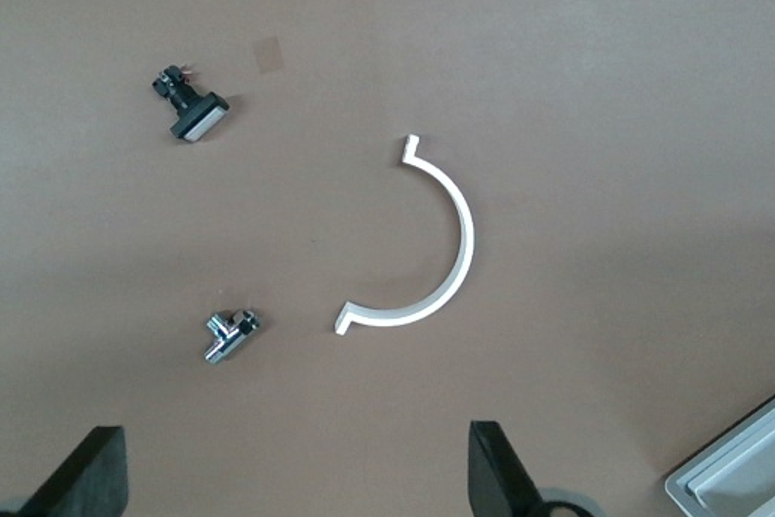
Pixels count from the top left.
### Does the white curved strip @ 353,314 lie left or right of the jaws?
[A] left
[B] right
B

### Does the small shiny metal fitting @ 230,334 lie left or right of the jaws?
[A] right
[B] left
B

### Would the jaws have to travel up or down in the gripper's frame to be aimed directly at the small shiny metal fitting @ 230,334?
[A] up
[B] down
B

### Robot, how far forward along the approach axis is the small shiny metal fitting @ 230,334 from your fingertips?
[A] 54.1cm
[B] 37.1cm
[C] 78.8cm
B

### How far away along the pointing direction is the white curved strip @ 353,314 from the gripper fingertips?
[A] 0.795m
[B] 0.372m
B

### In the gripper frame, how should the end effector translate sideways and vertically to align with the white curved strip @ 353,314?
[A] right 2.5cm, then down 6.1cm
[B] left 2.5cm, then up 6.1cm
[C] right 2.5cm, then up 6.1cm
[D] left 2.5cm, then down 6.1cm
A

